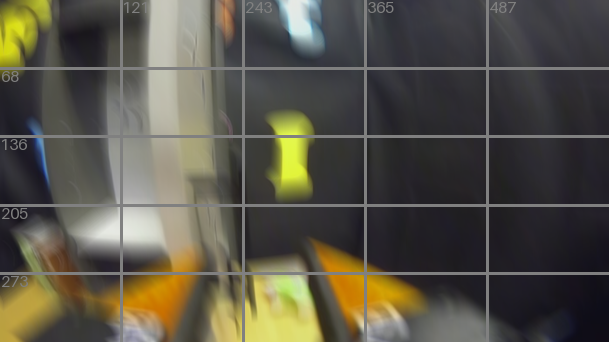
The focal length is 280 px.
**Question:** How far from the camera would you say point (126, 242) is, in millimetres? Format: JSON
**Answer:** {"answer_mm": 477}

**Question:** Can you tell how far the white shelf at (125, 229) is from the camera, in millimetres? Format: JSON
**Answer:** {"answer_mm": 545}

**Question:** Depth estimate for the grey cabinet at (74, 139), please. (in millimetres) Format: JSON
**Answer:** {"answer_mm": 487}

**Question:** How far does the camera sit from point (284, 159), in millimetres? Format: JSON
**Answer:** {"answer_mm": 917}

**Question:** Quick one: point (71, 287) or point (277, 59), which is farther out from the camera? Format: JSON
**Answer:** {"answer": "point (277, 59)"}

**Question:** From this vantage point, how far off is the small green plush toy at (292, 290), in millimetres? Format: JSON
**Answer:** {"answer_mm": 668}

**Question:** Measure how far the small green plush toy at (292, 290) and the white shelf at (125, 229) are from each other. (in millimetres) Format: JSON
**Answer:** {"answer_mm": 446}

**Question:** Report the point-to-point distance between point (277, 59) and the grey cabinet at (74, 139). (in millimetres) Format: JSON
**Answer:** {"answer_mm": 663}

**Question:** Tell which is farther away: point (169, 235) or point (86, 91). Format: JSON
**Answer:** {"answer": "point (86, 91)"}

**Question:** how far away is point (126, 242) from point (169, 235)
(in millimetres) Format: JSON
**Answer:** {"answer_mm": 484}

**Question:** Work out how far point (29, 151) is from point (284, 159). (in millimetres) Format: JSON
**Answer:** {"answer_mm": 914}

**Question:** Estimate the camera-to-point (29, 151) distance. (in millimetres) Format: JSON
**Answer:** {"answer_mm": 606}

